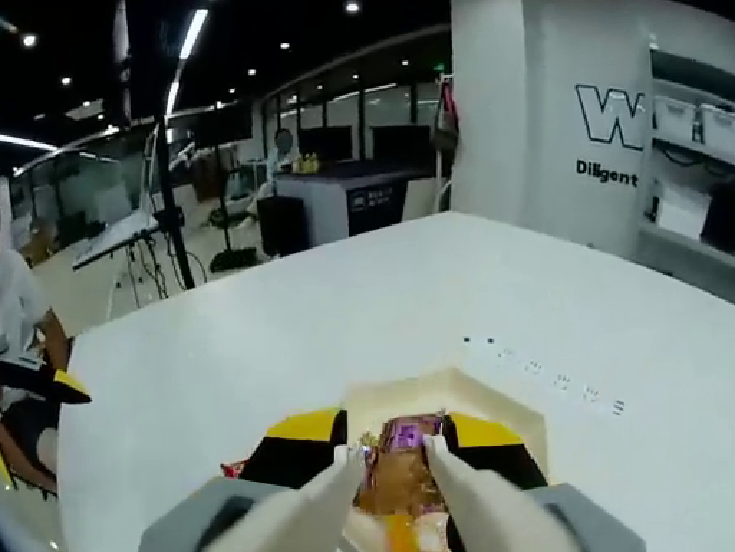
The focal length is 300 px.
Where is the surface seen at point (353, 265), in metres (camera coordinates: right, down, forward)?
(-0.029, -0.023, 0.652)

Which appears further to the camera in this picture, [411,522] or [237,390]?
[237,390]

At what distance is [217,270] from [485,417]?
292.7 cm

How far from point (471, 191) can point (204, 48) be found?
4132 millimetres

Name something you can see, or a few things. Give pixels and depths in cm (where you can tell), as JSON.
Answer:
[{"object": "cream container", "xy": [523, 416], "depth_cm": 23.9}, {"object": "person", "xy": [20, 288]}, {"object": "purple snack packet", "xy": [409, 431]}]

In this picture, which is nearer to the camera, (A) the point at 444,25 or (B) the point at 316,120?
(A) the point at 444,25

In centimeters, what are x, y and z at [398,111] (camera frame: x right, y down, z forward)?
(35.9, -206.4, 340.1)

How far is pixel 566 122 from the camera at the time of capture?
1.776 metres

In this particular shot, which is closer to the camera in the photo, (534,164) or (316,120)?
(534,164)

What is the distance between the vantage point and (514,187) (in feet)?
6.906

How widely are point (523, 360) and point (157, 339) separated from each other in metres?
0.563

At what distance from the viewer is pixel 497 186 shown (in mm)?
2209

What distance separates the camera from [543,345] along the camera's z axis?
36.8 centimetres

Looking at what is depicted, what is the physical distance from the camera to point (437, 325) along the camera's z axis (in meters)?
0.438

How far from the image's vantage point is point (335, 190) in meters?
2.180

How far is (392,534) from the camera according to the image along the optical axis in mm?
155

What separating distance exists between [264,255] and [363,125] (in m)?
2.355

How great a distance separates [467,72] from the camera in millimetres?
2001
